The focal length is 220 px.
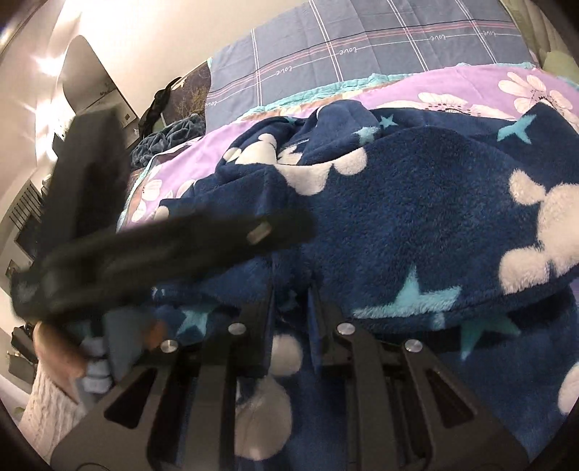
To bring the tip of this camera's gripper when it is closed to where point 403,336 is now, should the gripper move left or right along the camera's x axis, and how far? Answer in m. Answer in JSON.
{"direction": "right", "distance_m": 0.057}

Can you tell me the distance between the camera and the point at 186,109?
99.1cm

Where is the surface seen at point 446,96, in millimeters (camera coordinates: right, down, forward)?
(260, -222, 248)

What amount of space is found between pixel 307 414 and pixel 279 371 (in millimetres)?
30

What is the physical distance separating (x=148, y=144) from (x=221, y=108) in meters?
0.489

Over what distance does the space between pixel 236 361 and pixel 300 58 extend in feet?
2.924

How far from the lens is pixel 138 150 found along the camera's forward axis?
2.950 ft

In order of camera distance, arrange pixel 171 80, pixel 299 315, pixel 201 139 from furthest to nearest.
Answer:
pixel 171 80, pixel 201 139, pixel 299 315

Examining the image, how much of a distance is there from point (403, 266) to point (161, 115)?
145.8cm

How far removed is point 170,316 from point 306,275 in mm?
143

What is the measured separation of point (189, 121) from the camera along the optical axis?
92.6cm

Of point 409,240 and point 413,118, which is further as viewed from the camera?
point 413,118

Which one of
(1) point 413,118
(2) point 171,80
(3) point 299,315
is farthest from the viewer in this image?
(2) point 171,80

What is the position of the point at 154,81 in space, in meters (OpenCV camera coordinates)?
(-0.943, -1.043, 1.079)

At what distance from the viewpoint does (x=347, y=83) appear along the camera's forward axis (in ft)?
1.928

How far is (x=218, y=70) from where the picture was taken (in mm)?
801

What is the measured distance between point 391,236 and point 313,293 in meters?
0.051

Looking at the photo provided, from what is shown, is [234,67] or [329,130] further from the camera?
[234,67]

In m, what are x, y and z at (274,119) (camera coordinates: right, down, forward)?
(-0.023, -0.174, 0.318)

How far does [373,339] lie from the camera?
0.235 feet

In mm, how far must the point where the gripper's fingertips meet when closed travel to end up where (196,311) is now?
93

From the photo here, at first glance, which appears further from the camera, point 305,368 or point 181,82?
point 181,82

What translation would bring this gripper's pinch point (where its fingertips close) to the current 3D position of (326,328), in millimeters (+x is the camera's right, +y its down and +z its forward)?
(14, 3, -47)

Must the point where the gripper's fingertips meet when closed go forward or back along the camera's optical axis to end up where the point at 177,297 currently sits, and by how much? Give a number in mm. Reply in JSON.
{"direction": "forward", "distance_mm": 52}

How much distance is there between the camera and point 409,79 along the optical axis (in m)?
0.364

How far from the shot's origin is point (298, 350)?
0.112 m

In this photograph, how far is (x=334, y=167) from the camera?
15.2 cm
